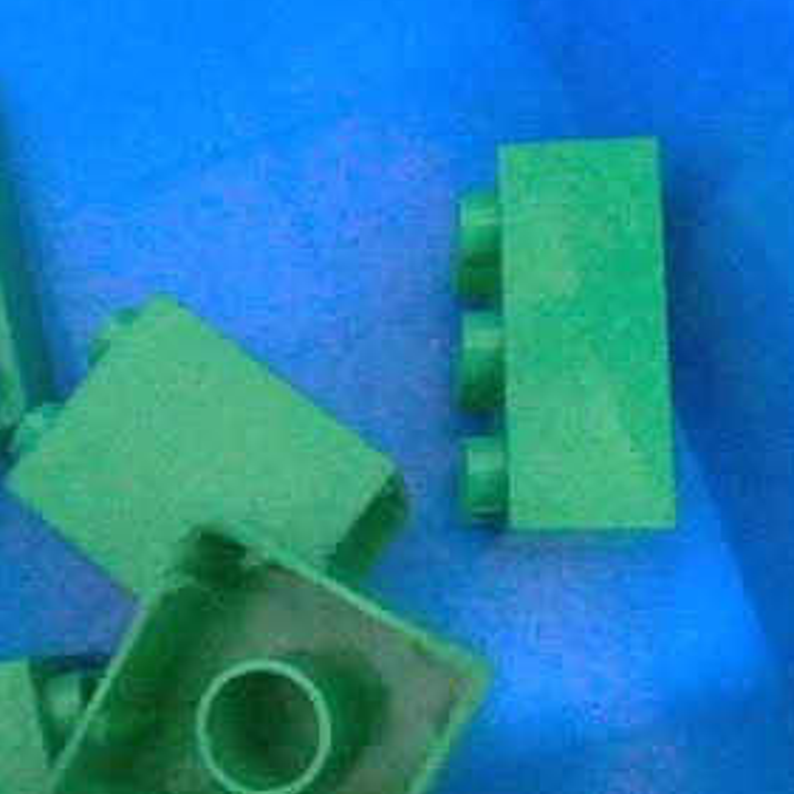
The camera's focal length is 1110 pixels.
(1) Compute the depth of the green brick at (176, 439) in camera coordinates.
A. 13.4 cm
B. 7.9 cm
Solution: A
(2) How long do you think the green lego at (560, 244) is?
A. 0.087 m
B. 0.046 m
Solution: B
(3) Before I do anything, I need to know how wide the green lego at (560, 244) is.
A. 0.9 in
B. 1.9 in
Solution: A
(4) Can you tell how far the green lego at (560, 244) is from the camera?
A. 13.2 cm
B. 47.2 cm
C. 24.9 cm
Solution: A
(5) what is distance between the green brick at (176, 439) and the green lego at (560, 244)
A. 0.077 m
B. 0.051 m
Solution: B
